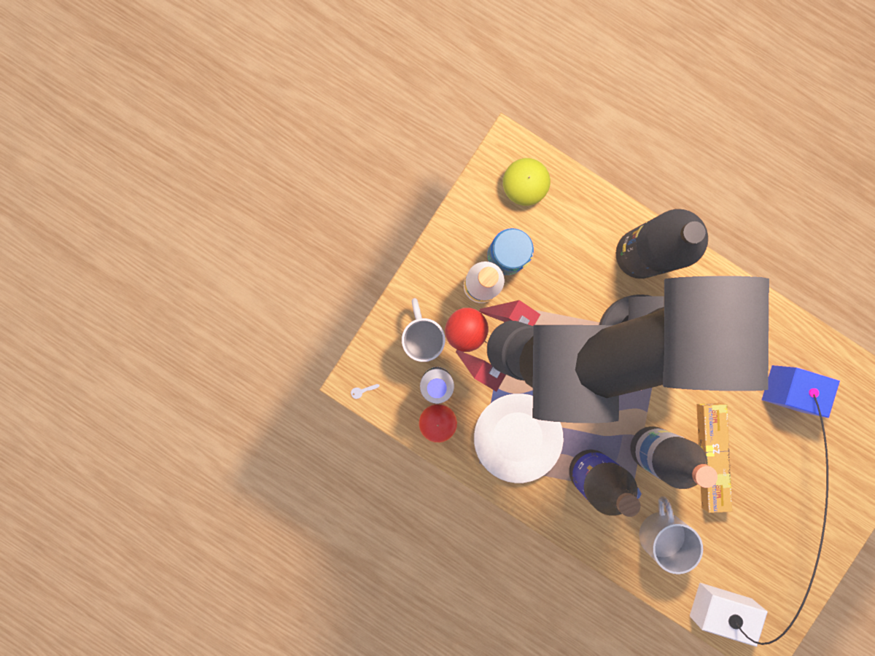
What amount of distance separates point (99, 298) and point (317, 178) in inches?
24.32

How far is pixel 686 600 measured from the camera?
1482 millimetres

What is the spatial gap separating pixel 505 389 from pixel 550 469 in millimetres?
157

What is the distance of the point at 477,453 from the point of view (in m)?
1.465

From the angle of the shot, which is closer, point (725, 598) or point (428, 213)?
point (725, 598)

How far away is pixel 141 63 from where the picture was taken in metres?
2.123

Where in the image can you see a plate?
[516,440]

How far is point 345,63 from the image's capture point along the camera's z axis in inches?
83.58

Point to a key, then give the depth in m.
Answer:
(360, 391), 1.482 m

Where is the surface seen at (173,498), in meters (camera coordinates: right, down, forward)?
(-0.655, 0.422, 2.115)

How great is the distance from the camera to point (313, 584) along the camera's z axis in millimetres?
2113

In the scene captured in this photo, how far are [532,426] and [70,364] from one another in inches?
49.31

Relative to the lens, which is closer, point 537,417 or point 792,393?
point 537,417

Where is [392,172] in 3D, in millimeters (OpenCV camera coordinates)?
(-111, -387, 2121)

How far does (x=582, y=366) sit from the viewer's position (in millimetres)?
970

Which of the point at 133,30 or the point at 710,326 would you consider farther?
the point at 133,30

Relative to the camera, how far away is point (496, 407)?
147.0 centimetres

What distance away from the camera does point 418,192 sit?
2.121 metres

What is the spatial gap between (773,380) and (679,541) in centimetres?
32.0
